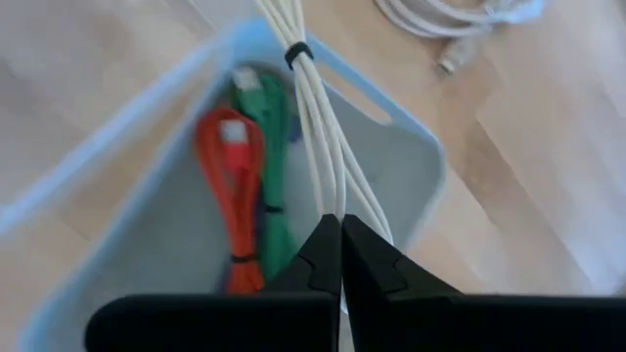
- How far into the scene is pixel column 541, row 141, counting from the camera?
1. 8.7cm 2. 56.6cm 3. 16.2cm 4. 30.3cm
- 4. 30.3cm
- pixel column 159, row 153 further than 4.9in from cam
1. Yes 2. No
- 1. Yes
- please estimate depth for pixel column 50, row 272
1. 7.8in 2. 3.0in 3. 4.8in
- 1. 7.8in
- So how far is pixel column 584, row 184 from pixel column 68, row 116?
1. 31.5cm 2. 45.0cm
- 2. 45.0cm
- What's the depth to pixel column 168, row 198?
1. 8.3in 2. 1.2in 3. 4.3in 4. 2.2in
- 1. 8.3in
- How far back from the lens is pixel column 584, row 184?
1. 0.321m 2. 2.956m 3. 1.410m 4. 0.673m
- 1. 0.321m
